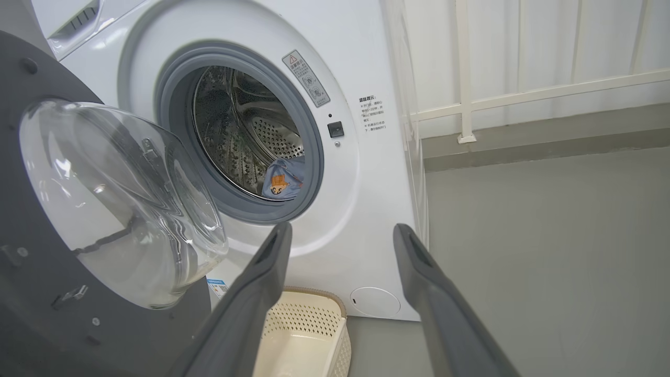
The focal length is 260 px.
The range from the camera to the surface at column 300, row 236 is 497 millimeters.
In this image, the depth of the surface at column 547, row 317 is roughly 470 millimeters.
The range from the camera to the surface at column 468, row 159 is 1000 millimeters.
The direct distance between the surface at column 248, row 240 and the surface at column 129, row 284 works out to 332 millimeters.
Going straight from the surface at column 188, row 265 to the surface at column 300, row 236 covers 237 millimeters.
From where the picture was taken, the surface at column 248, row 240 is about 546 millimeters away.
